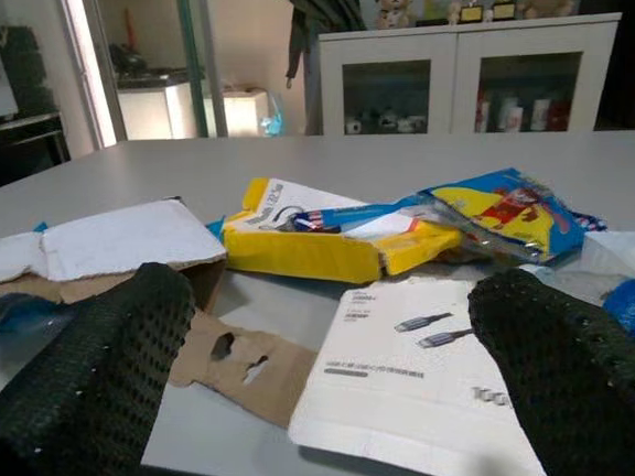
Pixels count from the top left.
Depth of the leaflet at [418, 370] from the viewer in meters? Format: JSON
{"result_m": 0.202}
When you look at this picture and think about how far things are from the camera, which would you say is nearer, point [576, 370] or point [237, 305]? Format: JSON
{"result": "point [576, 370]"}
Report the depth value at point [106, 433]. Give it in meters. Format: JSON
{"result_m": 0.064}
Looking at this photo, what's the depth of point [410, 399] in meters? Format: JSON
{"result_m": 0.190}
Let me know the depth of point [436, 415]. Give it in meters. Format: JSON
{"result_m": 0.182}
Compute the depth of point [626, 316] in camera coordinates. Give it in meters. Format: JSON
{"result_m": 0.207}
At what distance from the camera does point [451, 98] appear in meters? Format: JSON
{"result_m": 1.132}
